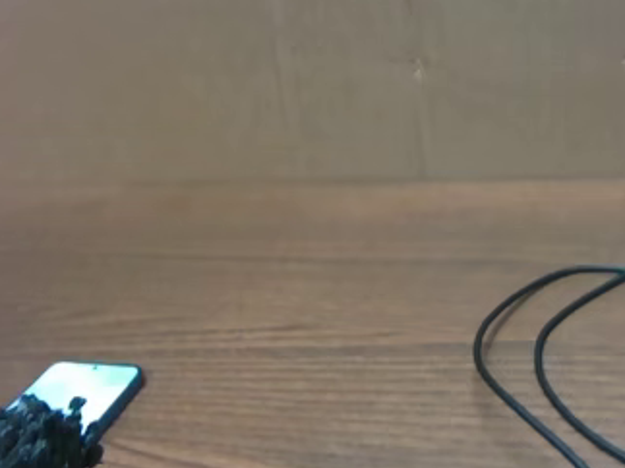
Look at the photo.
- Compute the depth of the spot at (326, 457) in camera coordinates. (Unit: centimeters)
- About 34.6 cm from the camera.
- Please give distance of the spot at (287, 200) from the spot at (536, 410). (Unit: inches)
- Just about 15.1 in.
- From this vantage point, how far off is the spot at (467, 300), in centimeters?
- Close to 44.9 cm.
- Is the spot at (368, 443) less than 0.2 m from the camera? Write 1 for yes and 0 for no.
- 0
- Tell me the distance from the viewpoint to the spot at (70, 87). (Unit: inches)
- 30.7 in.
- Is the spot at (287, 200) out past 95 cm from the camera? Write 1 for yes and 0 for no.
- 0
